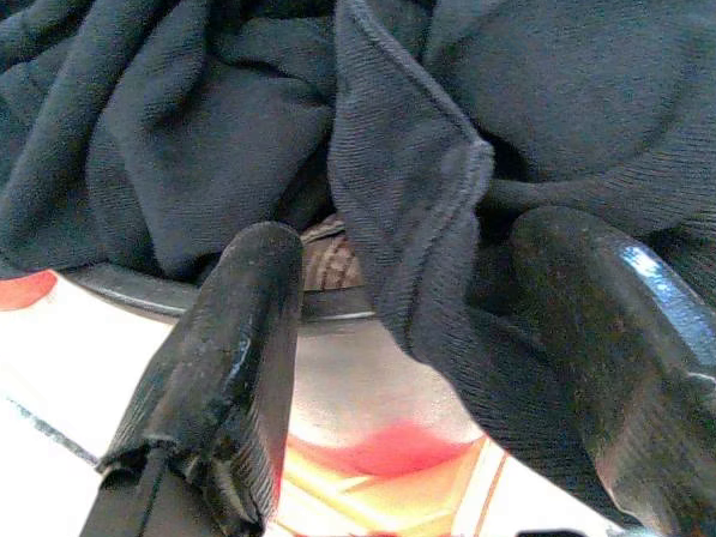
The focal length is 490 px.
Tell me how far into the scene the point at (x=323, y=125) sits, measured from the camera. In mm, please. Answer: Roughly 123 mm from the viewpoint.
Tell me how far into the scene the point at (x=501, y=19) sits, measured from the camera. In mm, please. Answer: Roughly 102 mm from the viewpoint.
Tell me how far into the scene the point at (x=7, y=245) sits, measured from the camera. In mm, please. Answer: Roughly 131 mm from the viewpoint.
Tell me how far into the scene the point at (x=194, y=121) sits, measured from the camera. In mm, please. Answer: Roughly 125 mm from the viewpoint.
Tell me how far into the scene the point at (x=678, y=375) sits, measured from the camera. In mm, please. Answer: Roughly 58 mm from the viewpoint.
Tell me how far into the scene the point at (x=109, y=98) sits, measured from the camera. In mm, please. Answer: Roughly 123 mm from the viewpoint.
